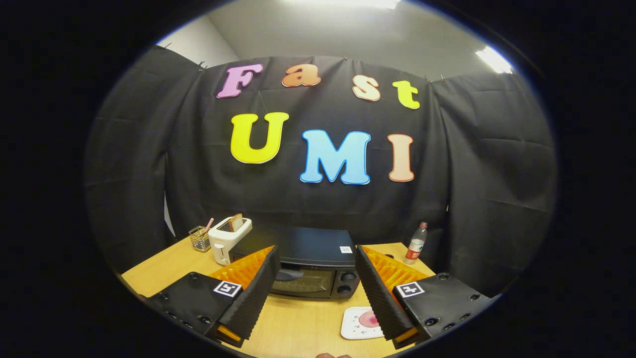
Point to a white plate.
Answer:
(354, 325)

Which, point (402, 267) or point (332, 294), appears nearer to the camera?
point (402, 267)

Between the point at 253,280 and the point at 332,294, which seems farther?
the point at 332,294

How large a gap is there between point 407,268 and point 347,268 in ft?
0.88

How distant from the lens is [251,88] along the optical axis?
69.9cm

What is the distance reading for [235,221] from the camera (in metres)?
0.50

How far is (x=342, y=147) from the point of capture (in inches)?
30.20

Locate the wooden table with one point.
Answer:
(293, 325)

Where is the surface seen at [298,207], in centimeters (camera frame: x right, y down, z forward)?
(-11.3, 14.2, 75.2)

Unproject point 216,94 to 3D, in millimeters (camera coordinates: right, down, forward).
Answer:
(-652, -612, 665)

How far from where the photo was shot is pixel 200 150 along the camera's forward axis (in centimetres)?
67.3

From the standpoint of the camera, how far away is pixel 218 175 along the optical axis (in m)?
0.69

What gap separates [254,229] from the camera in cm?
46.6

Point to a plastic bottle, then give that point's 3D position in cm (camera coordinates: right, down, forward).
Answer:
[416, 243], at (38.5, 29.3, 52.7)

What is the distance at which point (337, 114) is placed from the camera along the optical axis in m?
0.76

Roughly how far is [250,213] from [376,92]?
104.7 centimetres

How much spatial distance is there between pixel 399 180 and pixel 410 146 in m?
0.24

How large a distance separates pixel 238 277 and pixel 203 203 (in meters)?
0.86

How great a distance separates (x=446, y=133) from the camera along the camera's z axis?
0.76 metres

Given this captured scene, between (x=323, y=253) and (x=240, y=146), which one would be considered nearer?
(x=323, y=253)
